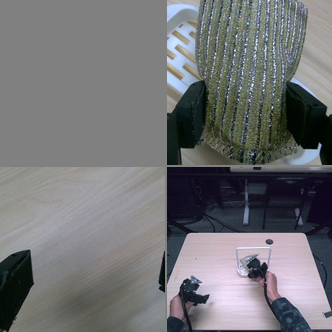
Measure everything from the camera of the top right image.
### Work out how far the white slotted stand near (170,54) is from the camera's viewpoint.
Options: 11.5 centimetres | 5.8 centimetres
11.5 centimetres

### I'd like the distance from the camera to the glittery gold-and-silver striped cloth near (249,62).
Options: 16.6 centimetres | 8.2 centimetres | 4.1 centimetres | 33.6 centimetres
8.2 centimetres

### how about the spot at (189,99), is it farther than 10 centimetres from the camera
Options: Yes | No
No

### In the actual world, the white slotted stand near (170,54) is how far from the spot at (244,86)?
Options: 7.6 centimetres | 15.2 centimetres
7.6 centimetres

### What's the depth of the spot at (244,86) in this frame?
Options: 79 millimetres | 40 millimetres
79 millimetres

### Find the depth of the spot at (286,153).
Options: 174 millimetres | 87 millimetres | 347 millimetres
87 millimetres

